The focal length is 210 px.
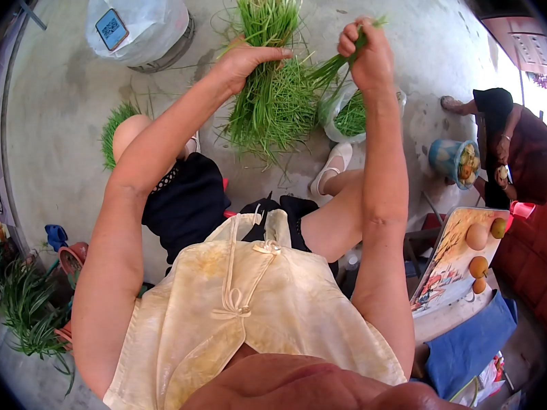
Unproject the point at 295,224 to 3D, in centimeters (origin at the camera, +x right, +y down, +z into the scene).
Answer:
(5.3, 4.9, 51.2)

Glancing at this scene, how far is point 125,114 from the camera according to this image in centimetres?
63.6

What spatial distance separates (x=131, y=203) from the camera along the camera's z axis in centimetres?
25.1

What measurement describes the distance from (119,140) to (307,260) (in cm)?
37.7

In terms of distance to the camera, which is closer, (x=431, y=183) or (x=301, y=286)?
(x=301, y=286)

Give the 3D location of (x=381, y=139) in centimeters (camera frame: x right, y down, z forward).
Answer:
(16.3, -9.9, 27.7)

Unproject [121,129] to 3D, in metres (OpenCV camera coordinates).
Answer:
(-0.265, -0.131, 0.279)

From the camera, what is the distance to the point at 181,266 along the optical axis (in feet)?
0.74

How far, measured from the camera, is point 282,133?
747mm

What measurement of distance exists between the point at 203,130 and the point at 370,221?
0.65m

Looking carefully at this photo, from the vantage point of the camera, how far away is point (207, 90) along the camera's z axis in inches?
9.56

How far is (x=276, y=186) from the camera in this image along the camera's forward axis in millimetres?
849

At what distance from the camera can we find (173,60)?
595mm

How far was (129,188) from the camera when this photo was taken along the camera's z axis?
261 mm

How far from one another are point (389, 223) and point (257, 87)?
12.19 inches

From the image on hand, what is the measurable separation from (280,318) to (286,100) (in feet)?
2.29

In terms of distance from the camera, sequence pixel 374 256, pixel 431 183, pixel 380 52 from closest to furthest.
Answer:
pixel 380 52, pixel 374 256, pixel 431 183

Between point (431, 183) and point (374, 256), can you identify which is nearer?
point (374, 256)

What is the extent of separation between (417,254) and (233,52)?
4.084 ft

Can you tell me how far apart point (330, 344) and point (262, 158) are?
689mm

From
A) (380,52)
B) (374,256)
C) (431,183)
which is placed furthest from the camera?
(431,183)

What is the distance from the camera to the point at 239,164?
0.78 meters

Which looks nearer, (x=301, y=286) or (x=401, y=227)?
(x=301, y=286)
